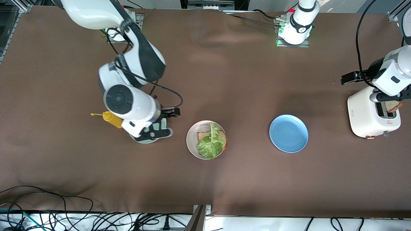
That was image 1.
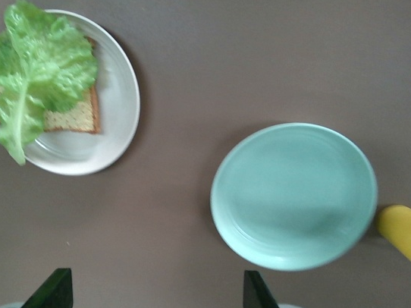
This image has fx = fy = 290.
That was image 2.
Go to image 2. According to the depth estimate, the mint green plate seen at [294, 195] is 0.384m from the camera.
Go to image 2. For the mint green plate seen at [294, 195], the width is 0.201m.
